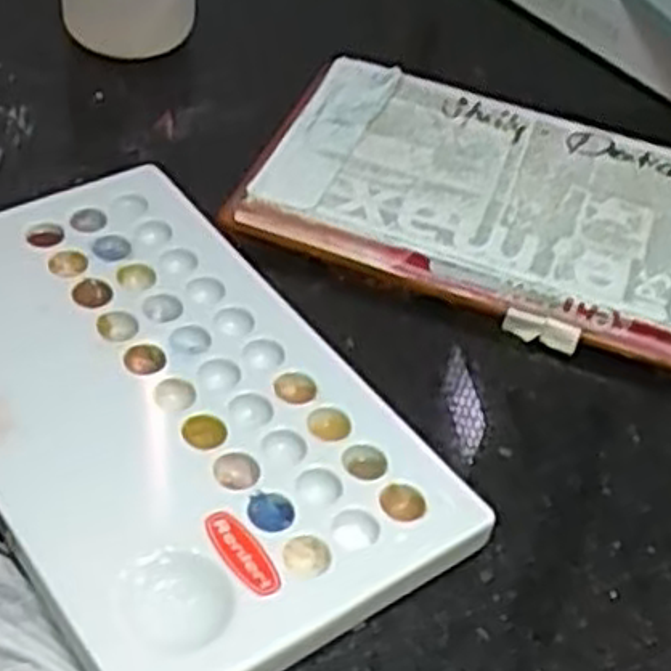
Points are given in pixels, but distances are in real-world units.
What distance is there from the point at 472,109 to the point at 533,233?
0.196 ft

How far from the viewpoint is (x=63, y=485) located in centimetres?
22.9

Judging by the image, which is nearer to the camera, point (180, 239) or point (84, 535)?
point (84, 535)

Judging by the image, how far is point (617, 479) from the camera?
264mm

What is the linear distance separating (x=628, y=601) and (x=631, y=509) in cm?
2.6

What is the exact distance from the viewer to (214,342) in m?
0.265

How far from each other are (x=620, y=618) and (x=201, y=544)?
95 millimetres

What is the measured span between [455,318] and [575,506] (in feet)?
0.220

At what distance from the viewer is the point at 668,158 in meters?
0.340

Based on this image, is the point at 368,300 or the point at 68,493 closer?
the point at 68,493

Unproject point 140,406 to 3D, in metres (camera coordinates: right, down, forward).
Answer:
(-0.047, 0.017, 0.248)

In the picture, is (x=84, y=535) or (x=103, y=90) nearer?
(x=84, y=535)

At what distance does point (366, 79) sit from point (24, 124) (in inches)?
4.44

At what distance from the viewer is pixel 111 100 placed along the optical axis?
361 millimetres

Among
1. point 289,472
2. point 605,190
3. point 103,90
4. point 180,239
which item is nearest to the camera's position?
point 289,472

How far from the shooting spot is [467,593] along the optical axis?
0.235 metres

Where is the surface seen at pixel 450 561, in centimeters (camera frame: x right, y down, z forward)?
(2.5, 5.0, 23.3)

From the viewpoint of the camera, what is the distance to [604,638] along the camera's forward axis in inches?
9.11

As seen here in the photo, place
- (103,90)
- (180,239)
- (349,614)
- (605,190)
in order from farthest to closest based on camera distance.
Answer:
(103,90) → (605,190) → (180,239) → (349,614)

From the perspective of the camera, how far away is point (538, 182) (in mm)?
322

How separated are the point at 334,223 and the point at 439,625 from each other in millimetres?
123

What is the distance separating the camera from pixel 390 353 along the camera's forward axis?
28.8cm

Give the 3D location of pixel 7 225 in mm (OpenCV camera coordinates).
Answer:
(-92, -31, 288)
